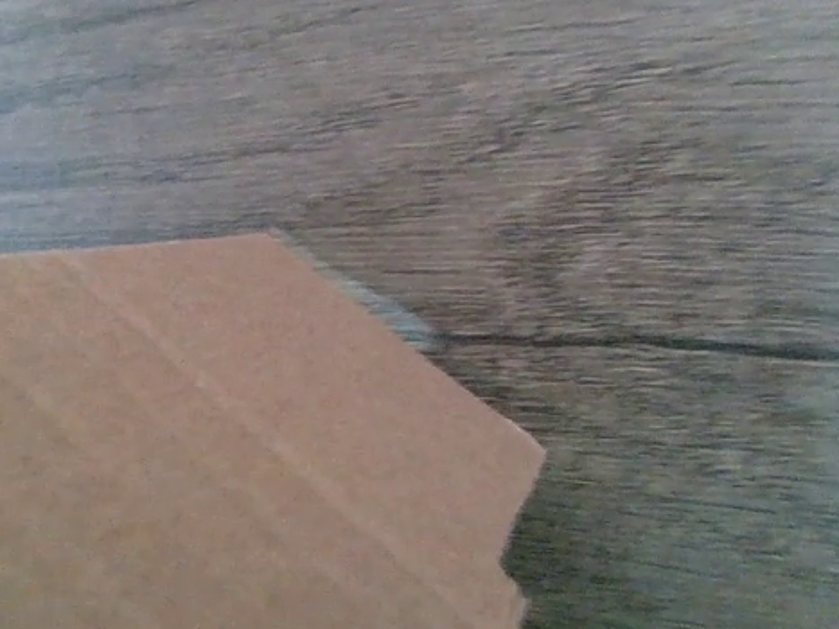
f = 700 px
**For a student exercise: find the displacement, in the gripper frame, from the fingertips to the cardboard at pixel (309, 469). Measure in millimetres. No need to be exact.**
left: 5 millimetres, up: 27 millimetres and back: 22 millimetres

